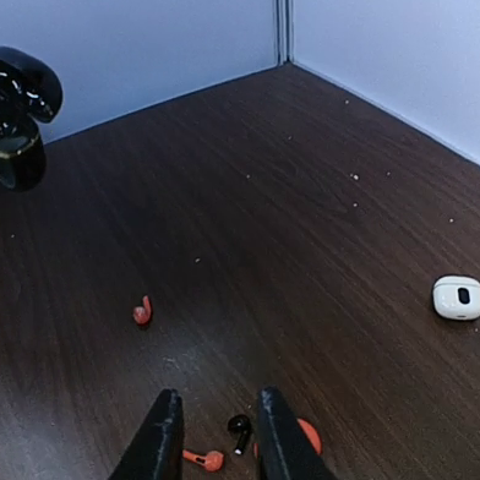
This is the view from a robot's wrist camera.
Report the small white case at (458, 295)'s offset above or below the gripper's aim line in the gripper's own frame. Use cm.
14 cm down
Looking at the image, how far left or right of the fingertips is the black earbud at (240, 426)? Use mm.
19 mm to the right
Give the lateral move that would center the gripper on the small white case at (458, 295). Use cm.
23 cm to the right
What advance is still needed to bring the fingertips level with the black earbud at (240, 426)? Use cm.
Approx. 12 cm
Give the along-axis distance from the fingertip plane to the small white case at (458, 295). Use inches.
Approx. 8 in
